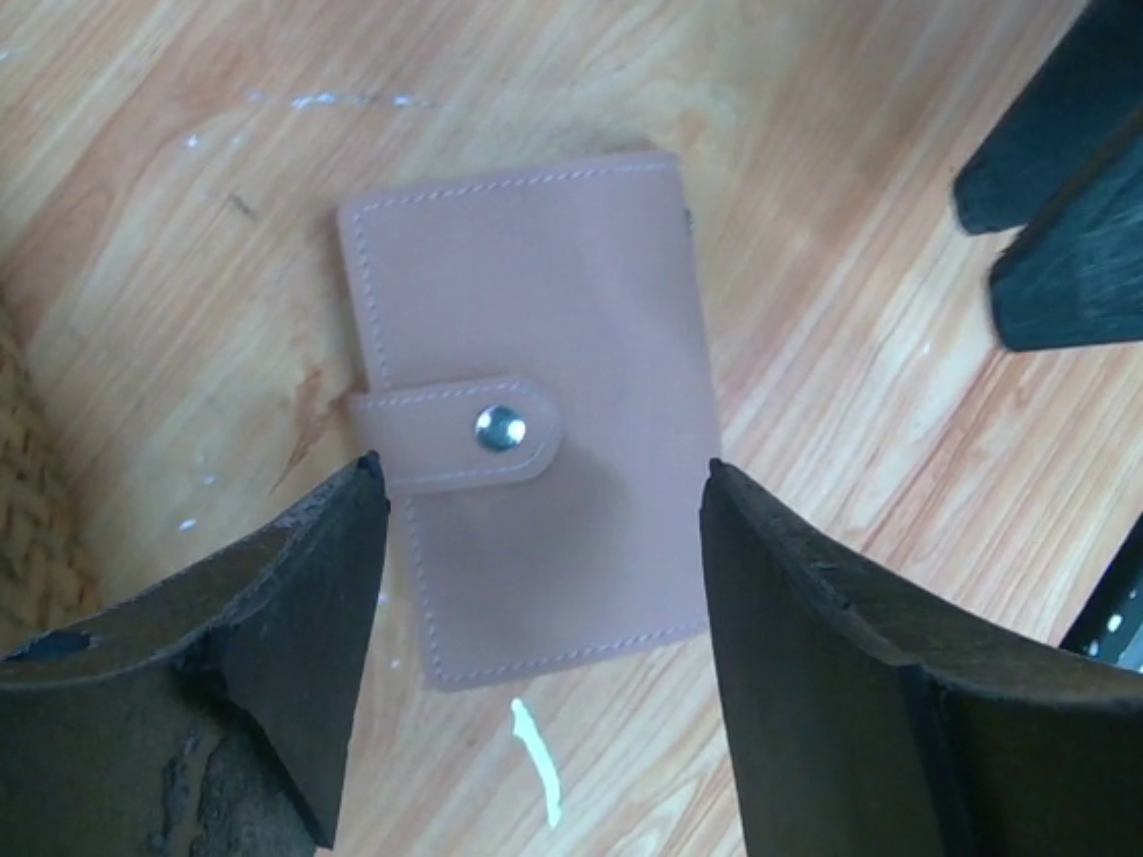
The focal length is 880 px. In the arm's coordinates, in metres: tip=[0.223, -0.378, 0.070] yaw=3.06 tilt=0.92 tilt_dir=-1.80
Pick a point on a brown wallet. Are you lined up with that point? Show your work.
Brown wallet: pixel (533, 414)
Going straight down, the gripper lands at: (515, 463)
Offset right in the image ≈ 0.003 m
Offset up in the image ≈ 0.010 m
Image right, in the arm's axes = (cos(yaw), sin(yaw)) = (cos(3.06), sin(3.06)) = (-0.997, 0.082)
Image up, in the arm's axes = (-sin(yaw), cos(yaw)) = (-0.082, -0.997)
Move = offset right × image right + offset up × image up = 0.003 × (-0.997, 0.082) + 0.010 × (-0.082, -0.997) = (-0.004, -0.010) m
New position = tip + move = (0.223, -0.378) + (-0.004, -0.010) = (0.219, -0.388) m
Length of the move = √((-0.004)² + (-0.010)²) = 0.011 m
Lined up (within 0.02 m)? 0.011 < 0.02, so yes
